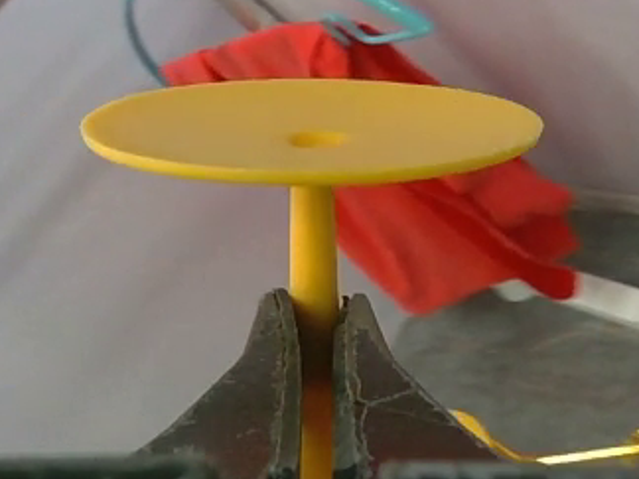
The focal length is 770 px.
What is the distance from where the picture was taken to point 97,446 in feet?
2.638

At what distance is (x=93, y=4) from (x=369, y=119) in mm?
686

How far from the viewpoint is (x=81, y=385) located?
0.789 meters

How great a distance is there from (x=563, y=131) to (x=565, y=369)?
213 millimetres

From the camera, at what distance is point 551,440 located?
0.646 metres

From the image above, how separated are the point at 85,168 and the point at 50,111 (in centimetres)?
6.4

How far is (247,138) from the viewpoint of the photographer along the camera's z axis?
125mm

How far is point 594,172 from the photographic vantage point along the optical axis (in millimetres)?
722

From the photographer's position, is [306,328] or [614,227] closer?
[306,328]

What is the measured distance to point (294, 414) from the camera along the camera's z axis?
9.2 centimetres

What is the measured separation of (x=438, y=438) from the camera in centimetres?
8.1

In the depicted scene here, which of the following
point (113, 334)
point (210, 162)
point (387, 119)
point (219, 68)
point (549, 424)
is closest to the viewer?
point (210, 162)

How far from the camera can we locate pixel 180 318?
2.720 ft

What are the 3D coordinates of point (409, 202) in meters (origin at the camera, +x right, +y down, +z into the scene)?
(0.073, -0.031, 0.624)

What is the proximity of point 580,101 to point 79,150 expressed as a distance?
470mm

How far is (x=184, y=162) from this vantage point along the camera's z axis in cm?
11.1

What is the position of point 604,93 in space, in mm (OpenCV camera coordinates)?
(223, -114, 596)

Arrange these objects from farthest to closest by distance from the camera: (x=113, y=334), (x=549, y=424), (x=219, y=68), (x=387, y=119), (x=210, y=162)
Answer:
(x=113, y=334) → (x=549, y=424) → (x=219, y=68) → (x=387, y=119) → (x=210, y=162)

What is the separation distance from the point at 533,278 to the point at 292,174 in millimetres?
537

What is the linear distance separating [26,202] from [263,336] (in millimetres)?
684

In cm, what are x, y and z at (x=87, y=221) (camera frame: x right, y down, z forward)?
(-23.1, -1.8, 77.2)

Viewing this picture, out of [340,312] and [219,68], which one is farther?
[219,68]

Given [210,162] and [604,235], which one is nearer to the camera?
[210,162]
